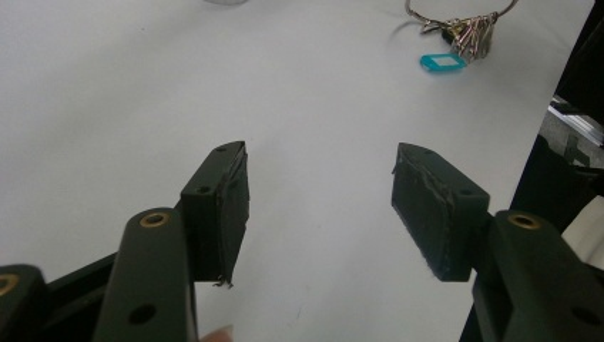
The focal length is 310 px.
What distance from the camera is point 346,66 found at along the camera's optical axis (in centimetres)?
24.3

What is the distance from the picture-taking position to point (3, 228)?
136mm

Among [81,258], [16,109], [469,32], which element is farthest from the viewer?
[469,32]

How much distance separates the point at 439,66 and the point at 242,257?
23.3 cm

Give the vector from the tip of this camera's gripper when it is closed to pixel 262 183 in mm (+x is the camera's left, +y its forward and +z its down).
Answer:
(28, 73, 12)

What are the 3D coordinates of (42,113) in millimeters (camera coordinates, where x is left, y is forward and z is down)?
(137, 162, -31)

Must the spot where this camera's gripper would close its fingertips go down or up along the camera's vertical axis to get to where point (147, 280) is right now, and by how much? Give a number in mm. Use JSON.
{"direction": "down", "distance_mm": 25}

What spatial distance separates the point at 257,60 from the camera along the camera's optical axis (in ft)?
0.721

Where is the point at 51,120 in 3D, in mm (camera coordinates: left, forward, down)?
(132, 162, -27)

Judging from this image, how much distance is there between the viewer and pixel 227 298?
149 mm

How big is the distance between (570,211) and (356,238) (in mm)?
286

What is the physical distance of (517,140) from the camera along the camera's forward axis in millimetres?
263

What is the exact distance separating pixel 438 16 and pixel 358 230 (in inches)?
10.11

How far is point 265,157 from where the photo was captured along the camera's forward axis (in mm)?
188

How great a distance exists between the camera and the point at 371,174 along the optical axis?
0.205 metres

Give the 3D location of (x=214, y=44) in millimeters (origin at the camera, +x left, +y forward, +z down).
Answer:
(61, 215, -88)

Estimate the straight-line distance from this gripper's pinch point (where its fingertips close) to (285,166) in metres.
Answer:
0.083

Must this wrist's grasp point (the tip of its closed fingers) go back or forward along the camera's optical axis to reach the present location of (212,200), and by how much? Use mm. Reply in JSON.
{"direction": "back", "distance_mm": 32}

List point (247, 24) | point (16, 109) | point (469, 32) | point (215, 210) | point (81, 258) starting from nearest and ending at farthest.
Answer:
point (215, 210) < point (81, 258) < point (16, 109) < point (247, 24) < point (469, 32)

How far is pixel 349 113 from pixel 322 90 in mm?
26

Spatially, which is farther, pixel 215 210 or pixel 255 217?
pixel 255 217

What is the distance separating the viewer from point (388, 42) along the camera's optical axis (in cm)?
27.1

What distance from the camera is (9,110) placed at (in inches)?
6.21

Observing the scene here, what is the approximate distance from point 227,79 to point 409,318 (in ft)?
0.600

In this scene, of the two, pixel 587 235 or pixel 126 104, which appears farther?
pixel 587 235

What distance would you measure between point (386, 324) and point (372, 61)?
0.194 m
